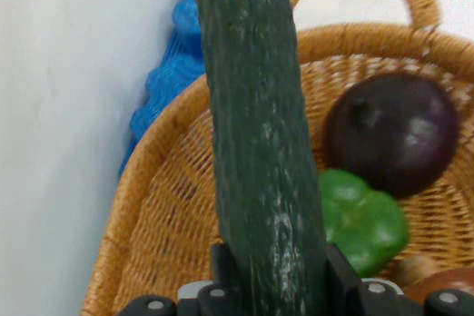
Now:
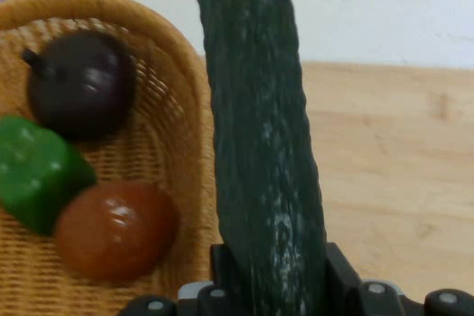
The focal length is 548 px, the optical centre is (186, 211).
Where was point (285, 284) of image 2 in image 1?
moved
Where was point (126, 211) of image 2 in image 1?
out of view
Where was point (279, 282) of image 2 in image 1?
moved
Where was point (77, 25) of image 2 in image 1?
[385, 65]
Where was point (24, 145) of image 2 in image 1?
[349, 207]
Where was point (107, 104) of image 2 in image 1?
[432, 163]
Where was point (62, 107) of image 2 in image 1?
[378, 161]
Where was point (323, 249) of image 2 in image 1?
on the gripper
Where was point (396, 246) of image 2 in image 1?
out of view
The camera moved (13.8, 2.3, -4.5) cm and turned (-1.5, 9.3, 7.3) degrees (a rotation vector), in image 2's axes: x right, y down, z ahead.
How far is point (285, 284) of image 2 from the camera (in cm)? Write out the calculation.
Match in image 1: it moved, so can't triangulate
Estimated depth ≈ 16.3 cm
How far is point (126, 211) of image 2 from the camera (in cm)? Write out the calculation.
Match in image 1: out of view, so can't triangulate
Estimated depth ≈ 32.3 cm
